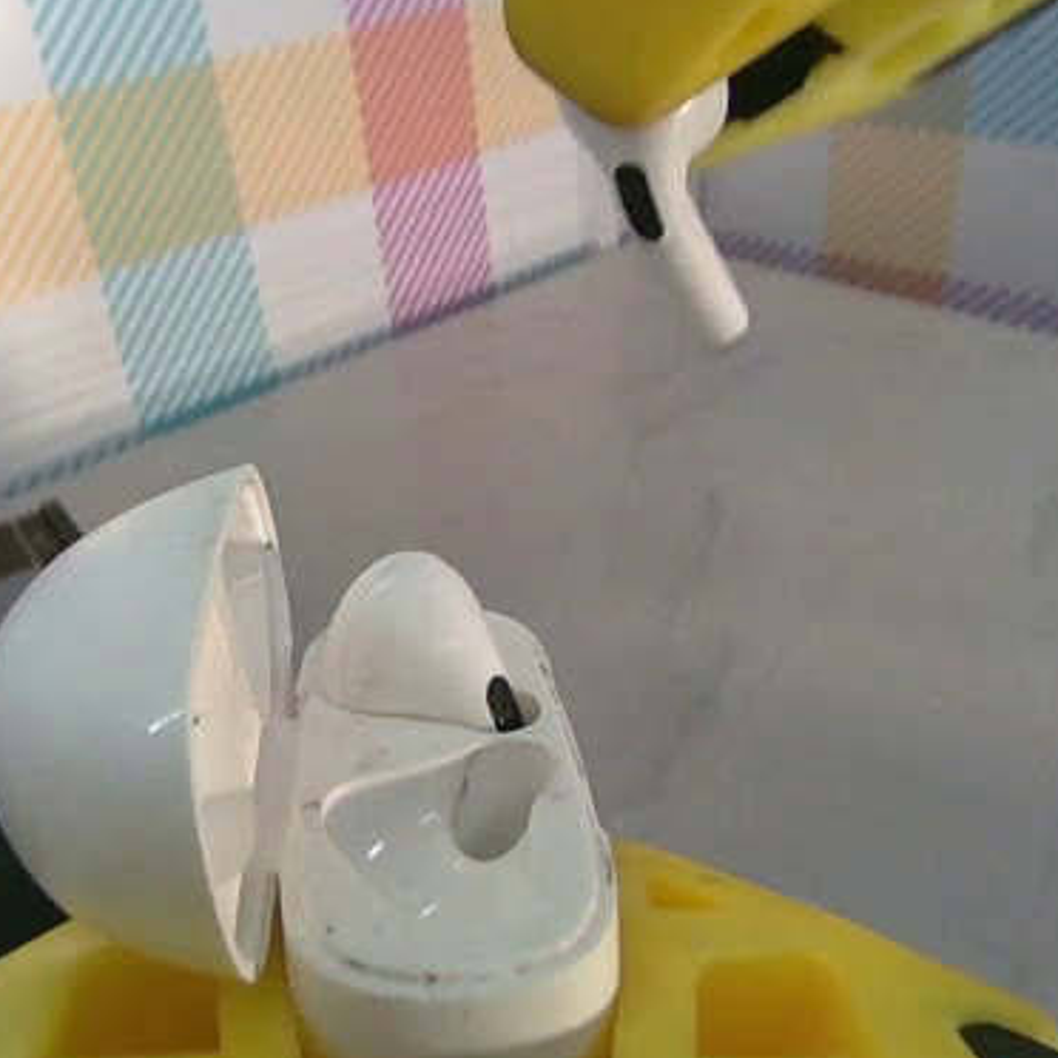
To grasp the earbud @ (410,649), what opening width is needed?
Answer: Probably around 1.3 centimeters.
